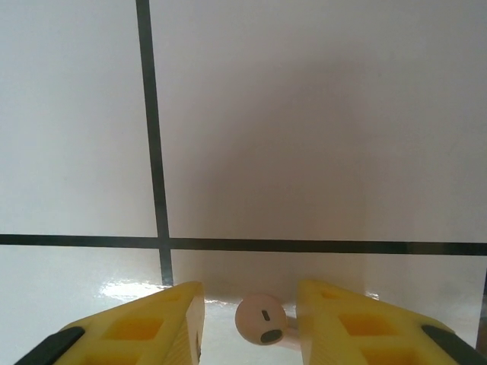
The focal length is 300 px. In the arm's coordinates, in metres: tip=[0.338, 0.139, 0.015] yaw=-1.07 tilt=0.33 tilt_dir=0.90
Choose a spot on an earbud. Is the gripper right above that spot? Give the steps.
Earbud: pixel (262, 319)
Spot straight below the gripper: (250, 295)
Error right in the picture ≈ 0.004 m
Error up in the picture ≈ -0.006 m
Picture right, in the arm's axes = (cos(yaw), sin(yaw)) = (cos(-1.07), sin(-1.07)) = (0.480, -0.877)
Picture up, in the arm's axes = (-sin(yaw), cos(yaw)) = (0.877, 0.480)
Move = error right * picture right + error up * picture up = 0.004 * (0.480, -0.877) + (-0.006) * (0.877, 0.480) = (-0.003, -0.006) m
Target = tip + move = (0.338, 0.139) + (-0.003, -0.006) = (0.335, 0.133) m
Length of the move = sqrt((-0.003)^2 + (-0.006)^2) = 0.007 m
Lined up (within 0.02 m)? 0.007 < 0.02, so yes
